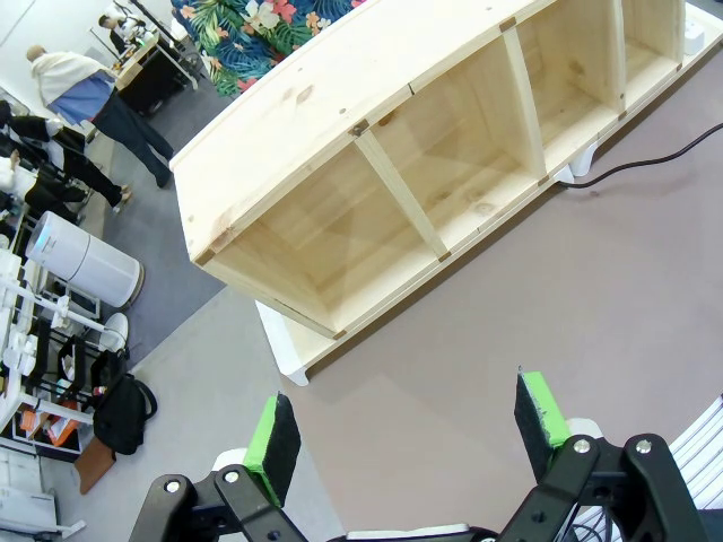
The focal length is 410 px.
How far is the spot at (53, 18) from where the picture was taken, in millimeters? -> 2961 mm.
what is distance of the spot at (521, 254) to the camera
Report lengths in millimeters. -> 580 mm.
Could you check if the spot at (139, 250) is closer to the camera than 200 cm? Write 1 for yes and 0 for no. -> 0
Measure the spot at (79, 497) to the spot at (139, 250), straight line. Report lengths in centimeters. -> 185.1 cm.
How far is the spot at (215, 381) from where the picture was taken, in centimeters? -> 183.5 cm.
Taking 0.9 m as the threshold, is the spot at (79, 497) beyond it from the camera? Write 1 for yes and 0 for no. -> 1
